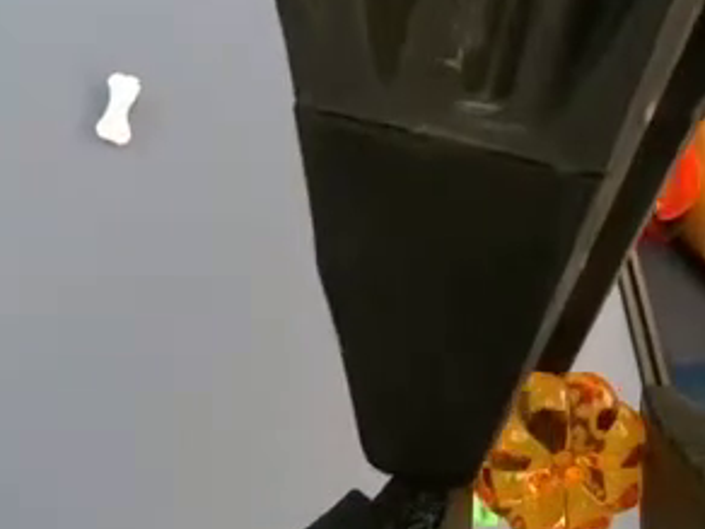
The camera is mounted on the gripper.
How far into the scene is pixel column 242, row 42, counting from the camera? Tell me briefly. Pixel column 242, row 42 sits 30.6 cm from the camera.
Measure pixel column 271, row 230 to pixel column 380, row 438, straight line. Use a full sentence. The direct distance between pixel column 271, row 230 and pixel column 380, row 438 works out to 19.6 cm.
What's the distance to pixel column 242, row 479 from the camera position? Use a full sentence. In camera coordinates, pixel column 242, row 479 has a depth of 22.4 cm.
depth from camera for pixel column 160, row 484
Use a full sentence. Pixel column 160, row 484 lies at roughly 21.1 cm from the camera.
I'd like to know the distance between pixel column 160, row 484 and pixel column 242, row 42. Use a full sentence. The real-world distance between pixel column 160, row 484 and pixel column 242, row 42 is approximately 17.1 cm.
